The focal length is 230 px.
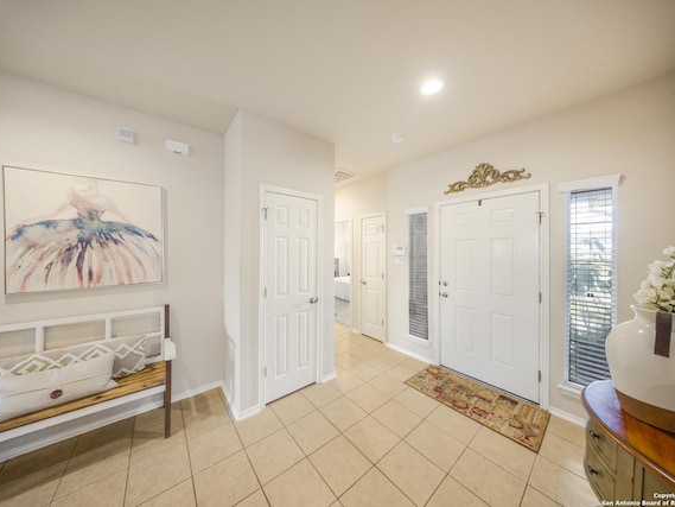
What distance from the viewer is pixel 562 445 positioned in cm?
189

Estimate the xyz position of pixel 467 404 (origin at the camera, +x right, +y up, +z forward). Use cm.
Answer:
(124, -146, 234)

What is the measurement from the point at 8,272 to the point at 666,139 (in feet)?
15.8

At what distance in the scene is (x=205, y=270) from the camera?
2374 millimetres

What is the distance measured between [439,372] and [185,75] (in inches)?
150

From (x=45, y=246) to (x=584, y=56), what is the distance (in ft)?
13.1

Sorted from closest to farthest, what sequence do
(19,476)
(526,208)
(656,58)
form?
(19,476) < (656,58) < (526,208)

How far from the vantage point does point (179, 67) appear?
1565 millimetres

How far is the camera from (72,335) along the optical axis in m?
1.73

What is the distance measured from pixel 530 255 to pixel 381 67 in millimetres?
2165

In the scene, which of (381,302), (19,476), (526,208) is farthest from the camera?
(381,302)

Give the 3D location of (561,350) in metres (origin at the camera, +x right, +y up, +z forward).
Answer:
(2.00, -0.88, 2.24)

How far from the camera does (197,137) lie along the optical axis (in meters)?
2.31

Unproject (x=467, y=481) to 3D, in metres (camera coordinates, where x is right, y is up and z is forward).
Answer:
(0.84, -1.49, 1.58)

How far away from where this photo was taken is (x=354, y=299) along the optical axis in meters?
4.21

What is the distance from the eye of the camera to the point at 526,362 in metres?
2.42

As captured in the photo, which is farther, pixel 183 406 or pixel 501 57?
pixel 183 406

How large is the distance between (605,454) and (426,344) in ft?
7.14

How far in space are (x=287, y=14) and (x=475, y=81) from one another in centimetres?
141

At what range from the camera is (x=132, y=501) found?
4.32 feet

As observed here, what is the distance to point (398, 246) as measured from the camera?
11.5 ft

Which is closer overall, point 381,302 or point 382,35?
point 382,35

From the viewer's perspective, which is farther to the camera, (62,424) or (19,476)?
(62,424)
